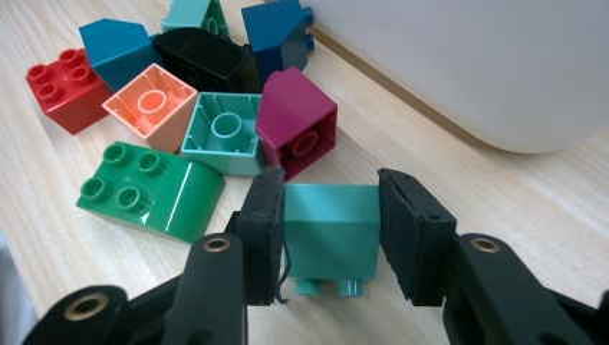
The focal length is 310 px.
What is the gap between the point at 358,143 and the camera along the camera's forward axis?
0.15 m

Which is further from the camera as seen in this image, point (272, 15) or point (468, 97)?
point (272, 15)

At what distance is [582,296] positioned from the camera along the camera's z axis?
116mm

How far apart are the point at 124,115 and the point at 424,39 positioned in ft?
0.44

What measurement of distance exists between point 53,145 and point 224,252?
0.492 feet

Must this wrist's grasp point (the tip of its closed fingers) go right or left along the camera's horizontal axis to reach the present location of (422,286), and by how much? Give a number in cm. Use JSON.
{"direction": "right", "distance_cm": 2.0}

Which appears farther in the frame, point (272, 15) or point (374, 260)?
point (272, 15)

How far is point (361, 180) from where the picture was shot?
0.14 metres

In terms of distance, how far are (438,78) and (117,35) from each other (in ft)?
0.49

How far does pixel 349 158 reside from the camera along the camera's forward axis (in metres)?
0.15

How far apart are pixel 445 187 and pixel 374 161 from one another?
0.03 metres

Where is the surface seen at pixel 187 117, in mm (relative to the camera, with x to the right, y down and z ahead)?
(-53, -25, 142)

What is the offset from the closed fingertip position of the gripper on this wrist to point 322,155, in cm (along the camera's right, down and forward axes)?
(0.0, -1.4, 3.5)

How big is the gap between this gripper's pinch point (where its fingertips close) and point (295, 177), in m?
0.04

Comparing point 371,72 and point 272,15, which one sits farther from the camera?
point 371,72

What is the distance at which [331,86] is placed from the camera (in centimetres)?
16.7

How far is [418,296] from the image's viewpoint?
0.250ft

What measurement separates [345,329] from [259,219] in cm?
6.9

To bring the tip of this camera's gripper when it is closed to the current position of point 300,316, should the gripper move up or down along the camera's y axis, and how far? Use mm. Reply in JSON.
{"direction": "down", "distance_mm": 48}

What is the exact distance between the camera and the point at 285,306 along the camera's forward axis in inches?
4.70

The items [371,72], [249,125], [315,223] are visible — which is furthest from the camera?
[371,72]

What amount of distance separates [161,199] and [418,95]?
122mm

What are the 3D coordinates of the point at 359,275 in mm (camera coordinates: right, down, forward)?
(17, 31, 95)

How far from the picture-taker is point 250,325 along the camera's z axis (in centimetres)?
11.7

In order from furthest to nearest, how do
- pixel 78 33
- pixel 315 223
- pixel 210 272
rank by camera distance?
pixel 78 33 → pixel 315 223 → pixel 210 272

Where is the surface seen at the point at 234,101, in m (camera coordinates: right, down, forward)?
(-0.031, -0.032, 0.140)

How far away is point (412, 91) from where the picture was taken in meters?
0.15
